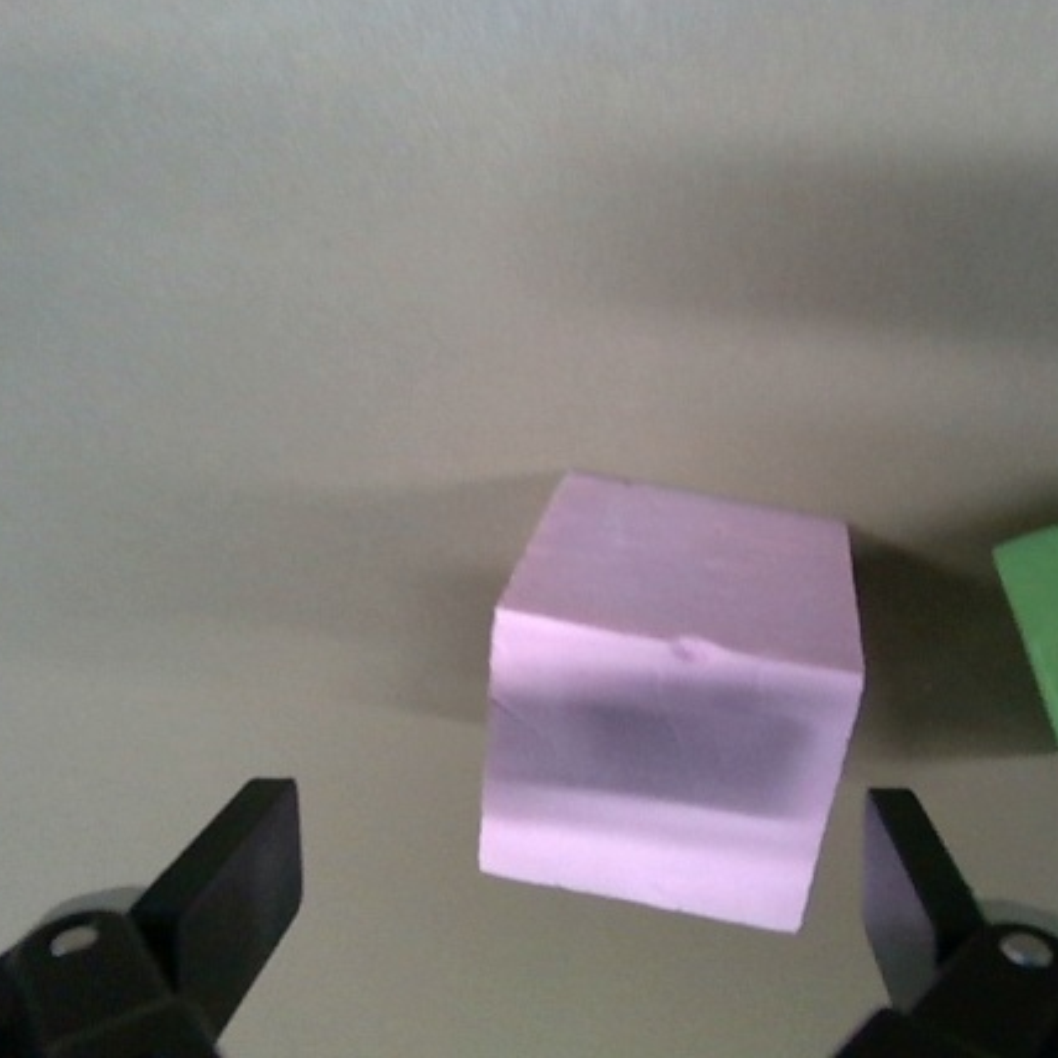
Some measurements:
Find the depth of the pink block. Give it in cm. -> I'd estimate 16.1 cm.
Verify: width of the pink block > 2.8 cm? -> yes
